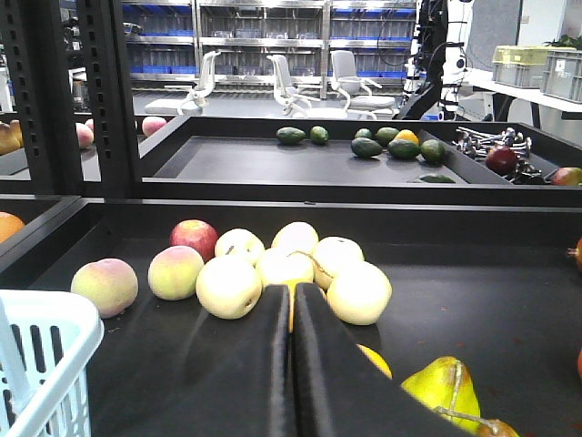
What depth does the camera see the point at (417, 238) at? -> 32.5 in
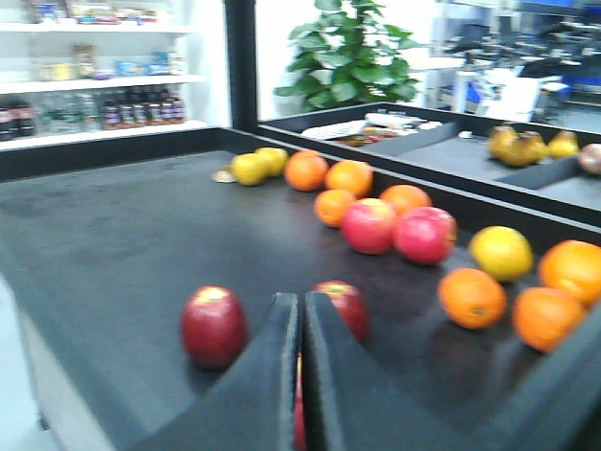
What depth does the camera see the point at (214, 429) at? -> 2.5 in
